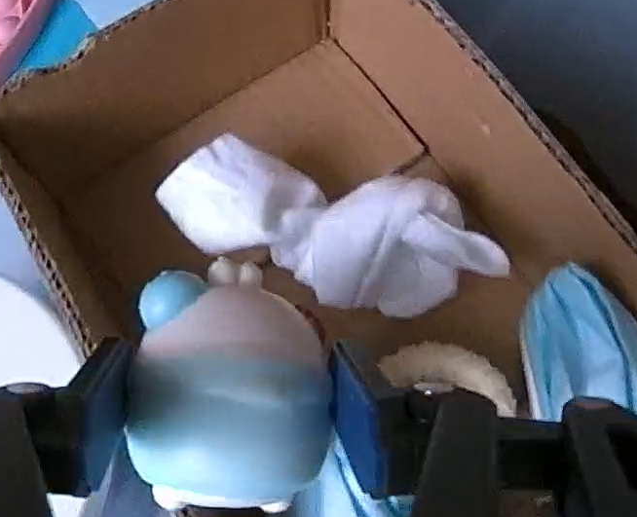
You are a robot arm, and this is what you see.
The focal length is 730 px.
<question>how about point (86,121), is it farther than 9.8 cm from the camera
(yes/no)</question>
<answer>Yes.</answer>
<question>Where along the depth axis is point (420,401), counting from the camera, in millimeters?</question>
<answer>Depth: 107 mm.</answer>
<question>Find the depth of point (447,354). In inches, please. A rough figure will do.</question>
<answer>9 in or so.</answer>
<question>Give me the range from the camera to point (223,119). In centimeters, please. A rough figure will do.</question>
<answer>The depth is 27 cm.</answer>
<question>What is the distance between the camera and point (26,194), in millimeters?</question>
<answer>About 200 mm.</answer>
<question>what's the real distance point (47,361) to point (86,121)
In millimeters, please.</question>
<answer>approx 89 mm</answer>
